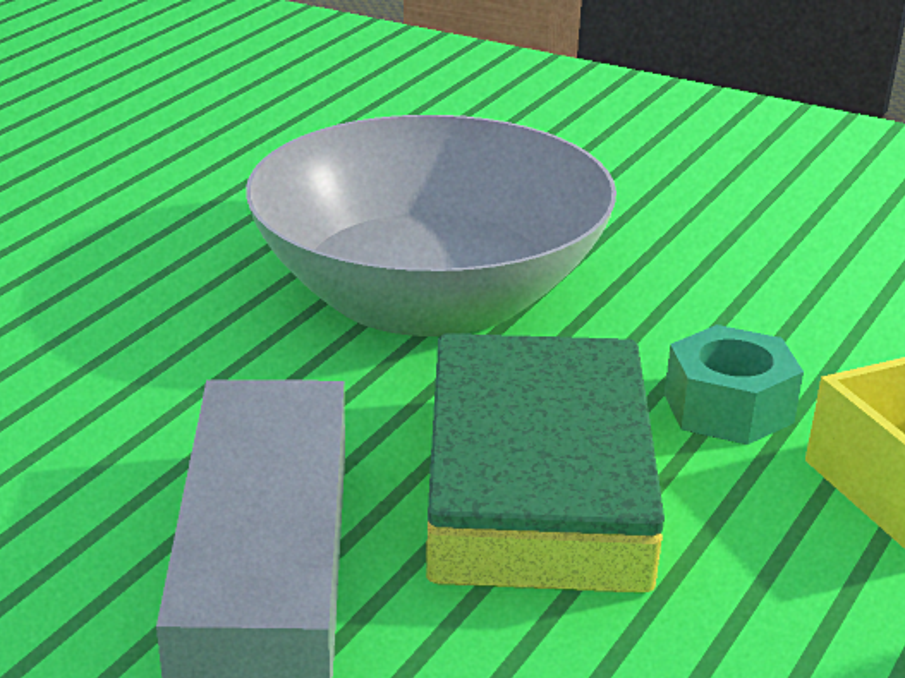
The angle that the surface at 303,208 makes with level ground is 53 degrees.
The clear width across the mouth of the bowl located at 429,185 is 135 mm.
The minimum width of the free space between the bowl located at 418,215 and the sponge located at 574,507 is 20 mm.
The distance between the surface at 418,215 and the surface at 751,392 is 188 mm.
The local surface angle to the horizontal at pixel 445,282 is 72 degrees.
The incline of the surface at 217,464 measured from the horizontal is 0 degrees.
